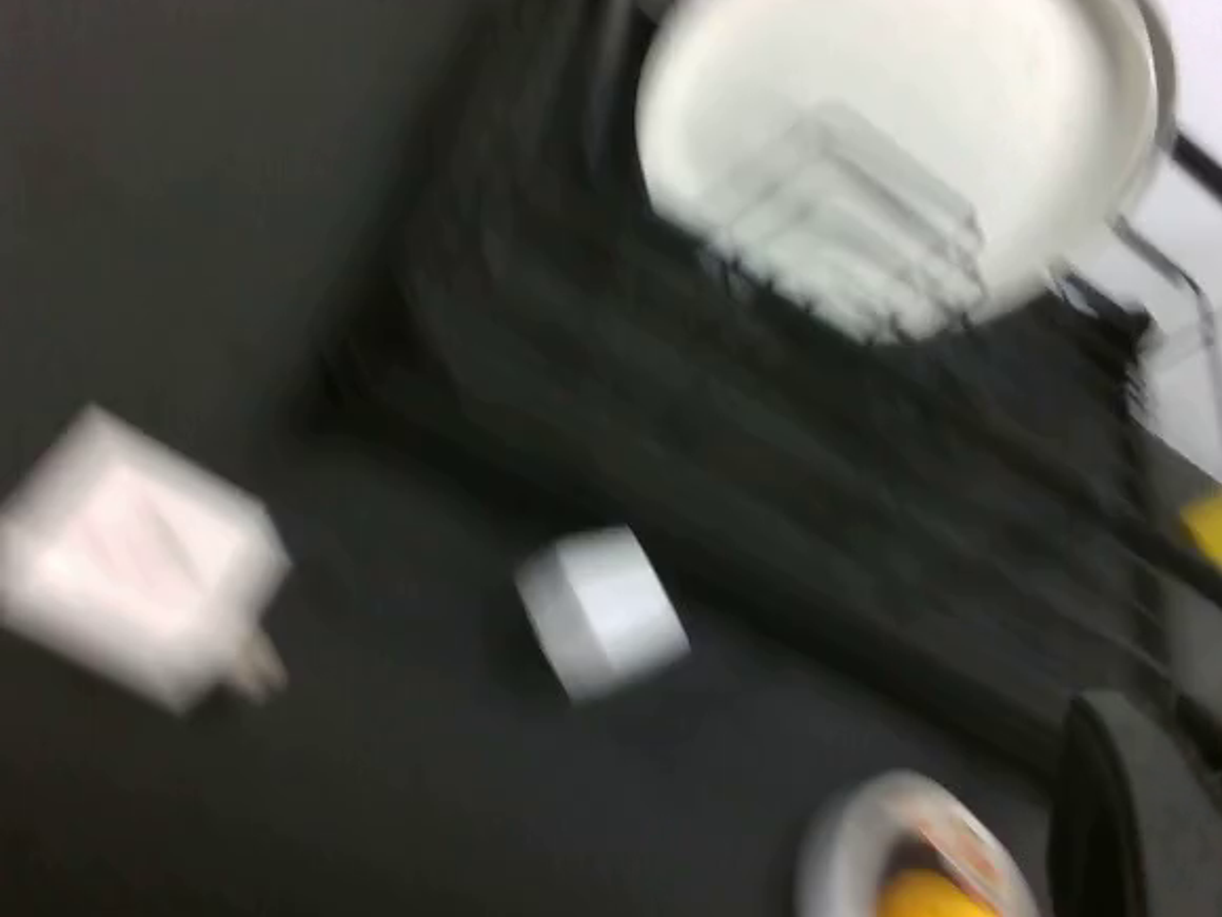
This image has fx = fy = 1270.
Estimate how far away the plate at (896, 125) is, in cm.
50.3
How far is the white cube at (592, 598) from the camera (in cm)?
46.1
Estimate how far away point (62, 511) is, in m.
0.327
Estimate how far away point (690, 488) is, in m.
0.492
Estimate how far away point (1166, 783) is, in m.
0.092
